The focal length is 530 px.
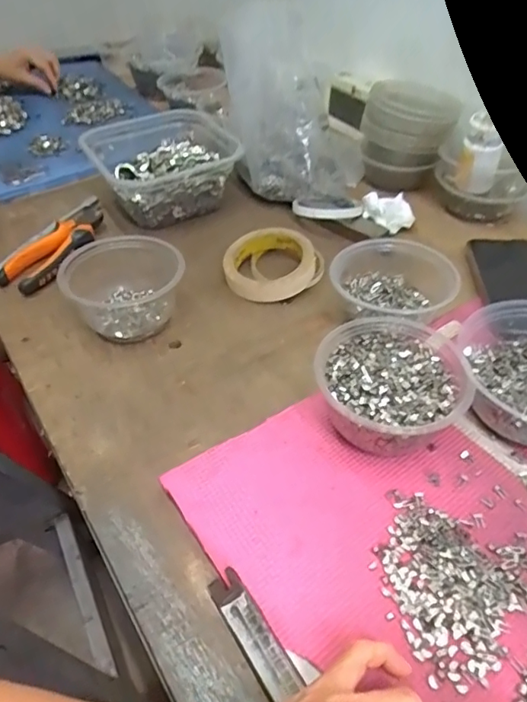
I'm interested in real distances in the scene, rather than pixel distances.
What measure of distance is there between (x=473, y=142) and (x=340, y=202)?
0.17 meters

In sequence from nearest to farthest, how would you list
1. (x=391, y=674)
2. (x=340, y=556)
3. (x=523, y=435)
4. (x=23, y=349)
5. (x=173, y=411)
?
(x=391, y=674)
(x=340, y=556)
(x=523, y=435)
(x=173, y=411)
(x=23, y=349)

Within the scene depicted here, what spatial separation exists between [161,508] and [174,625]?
8.5 centimetres

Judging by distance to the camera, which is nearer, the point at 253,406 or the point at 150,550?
the point at 150,550

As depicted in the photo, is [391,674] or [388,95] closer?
[391,674]

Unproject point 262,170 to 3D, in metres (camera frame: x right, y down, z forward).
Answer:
(-0.001, -0.236, 0.695)

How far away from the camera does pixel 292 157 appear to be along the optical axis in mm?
692

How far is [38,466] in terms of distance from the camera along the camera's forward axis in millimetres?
1148

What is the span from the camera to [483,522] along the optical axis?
37.4 centimetres

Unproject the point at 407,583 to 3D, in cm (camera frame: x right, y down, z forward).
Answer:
(9.3, 15.1, 34.5)

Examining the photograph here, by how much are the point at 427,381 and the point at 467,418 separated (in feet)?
0.21

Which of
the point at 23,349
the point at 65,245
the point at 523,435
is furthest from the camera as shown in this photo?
the point at 65,245

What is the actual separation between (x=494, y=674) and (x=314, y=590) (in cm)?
11.2

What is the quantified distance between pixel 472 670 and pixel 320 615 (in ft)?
0.30

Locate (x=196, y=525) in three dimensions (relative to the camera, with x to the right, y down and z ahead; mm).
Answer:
(-47, 124, 378)

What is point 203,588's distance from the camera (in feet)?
1.18

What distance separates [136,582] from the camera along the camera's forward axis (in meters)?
0.36

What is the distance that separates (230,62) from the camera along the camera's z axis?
64.4 centimetres

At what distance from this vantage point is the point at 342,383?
402 mm

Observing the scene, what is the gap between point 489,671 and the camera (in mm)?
309

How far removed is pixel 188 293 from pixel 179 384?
0.13m

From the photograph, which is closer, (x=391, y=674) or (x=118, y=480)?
(x=391, y=674)

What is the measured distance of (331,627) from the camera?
0.33 metres
